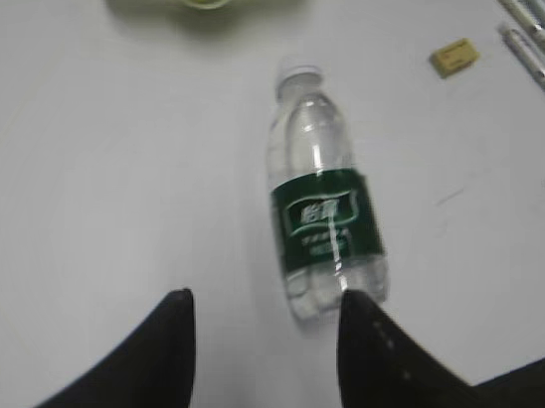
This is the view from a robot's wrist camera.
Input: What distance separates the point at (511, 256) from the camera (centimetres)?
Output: 35.2
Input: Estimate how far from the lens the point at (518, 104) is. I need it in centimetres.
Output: 39.4
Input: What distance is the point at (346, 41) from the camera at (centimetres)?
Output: 39.2
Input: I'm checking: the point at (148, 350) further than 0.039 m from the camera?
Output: yes
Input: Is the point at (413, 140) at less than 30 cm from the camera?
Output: no
